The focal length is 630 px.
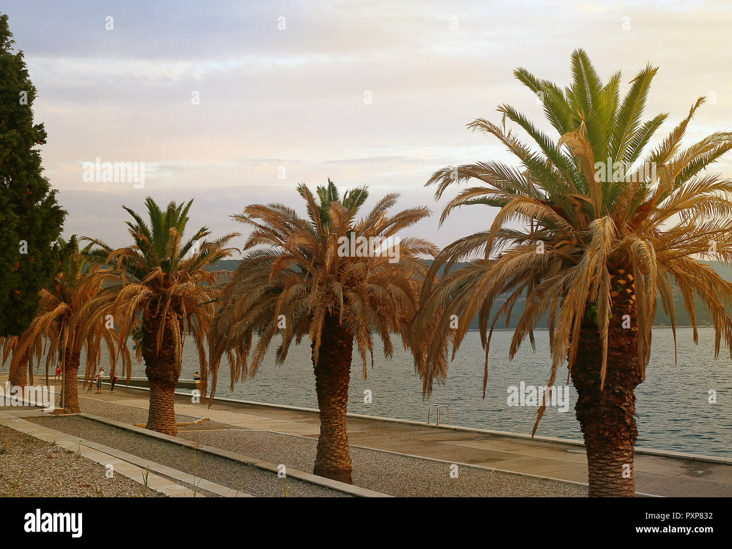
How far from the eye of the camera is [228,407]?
33780 mm

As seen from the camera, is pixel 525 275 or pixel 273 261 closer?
pixel 525 275

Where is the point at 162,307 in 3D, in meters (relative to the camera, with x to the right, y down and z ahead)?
(-6.64, 1.08, 20.56)

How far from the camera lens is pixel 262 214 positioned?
15.2 m

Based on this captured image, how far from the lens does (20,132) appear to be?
16882 millimetres

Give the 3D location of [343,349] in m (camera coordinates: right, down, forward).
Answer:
(-0.54, 1.81, 15.22)

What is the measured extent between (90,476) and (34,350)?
18.2m

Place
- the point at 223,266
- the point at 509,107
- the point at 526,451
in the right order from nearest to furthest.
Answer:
the point at 509,107 → the point at 526,451 → the point at 223,266

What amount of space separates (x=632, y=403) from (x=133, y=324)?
52.2ft

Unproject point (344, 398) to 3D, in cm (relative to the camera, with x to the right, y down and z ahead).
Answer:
(-52, 305, 1546)

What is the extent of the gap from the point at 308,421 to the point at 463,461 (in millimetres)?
11107

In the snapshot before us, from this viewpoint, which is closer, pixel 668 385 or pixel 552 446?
pixel 552 446

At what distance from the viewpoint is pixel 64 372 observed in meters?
23.8

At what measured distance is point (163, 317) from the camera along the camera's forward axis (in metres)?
19.5

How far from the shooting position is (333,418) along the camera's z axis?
1518 cm

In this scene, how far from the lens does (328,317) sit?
1514 centimetres

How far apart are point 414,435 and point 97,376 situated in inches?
1140

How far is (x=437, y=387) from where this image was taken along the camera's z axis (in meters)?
78.3

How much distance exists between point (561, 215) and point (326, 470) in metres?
8.01

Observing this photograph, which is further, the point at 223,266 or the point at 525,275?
the point at 223,266

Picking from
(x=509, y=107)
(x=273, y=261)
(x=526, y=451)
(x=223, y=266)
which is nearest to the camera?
(x=509, y=107)

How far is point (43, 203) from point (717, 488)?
61.4ft

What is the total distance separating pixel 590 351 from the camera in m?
10.5
